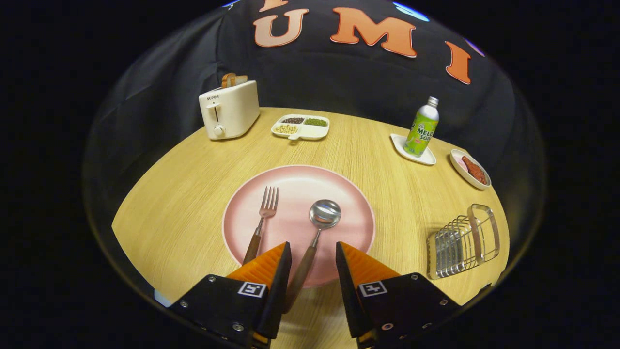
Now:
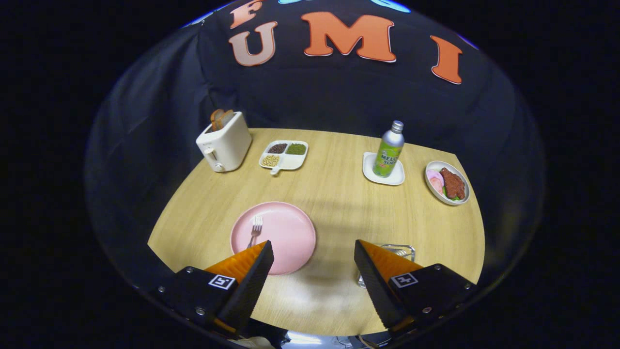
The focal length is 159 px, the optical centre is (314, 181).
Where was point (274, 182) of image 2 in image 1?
[292, 150]
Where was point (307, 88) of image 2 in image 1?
[326, 71]
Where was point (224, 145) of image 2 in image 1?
[233, 102]
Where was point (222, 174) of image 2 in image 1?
[219, 143]
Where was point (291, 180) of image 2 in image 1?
[315, 149]
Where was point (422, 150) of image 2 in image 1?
[438, 142]
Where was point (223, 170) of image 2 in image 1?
[222, 136]
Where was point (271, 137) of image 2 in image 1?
[284, 112]
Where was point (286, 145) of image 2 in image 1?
[303, 119]
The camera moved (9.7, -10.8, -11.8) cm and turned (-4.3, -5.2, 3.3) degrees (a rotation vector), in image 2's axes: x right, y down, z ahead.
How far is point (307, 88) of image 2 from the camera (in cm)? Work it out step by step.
Same point in image 1: (326, 71)
Lens distortion: too large to triangulate
Estimated depth ~ 58.9 cm
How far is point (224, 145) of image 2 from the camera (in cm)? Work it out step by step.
Same point in image 1: (233, 102)
Lens distortion: too large to triangulate
Estimated depth ~ 43.2 cm
